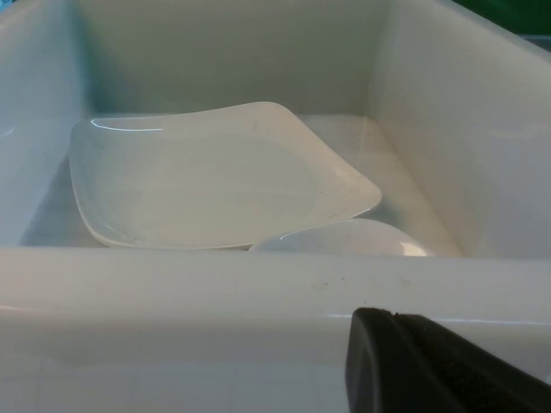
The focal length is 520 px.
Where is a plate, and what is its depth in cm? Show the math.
Position in the image: (218, 178)
Edges: (74, 193), (350, 165)
Size in pixels = √((350 - 74)² + (193 - 165)²) = 277 px
True size ≈ 24.8 cm
Distance from the camera = focal length × true size / size in pixels = 520 × 24.8 / 277 = 46.6 cm
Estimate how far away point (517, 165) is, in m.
0.338
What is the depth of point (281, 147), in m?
0.516
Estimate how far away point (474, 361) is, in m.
0.093
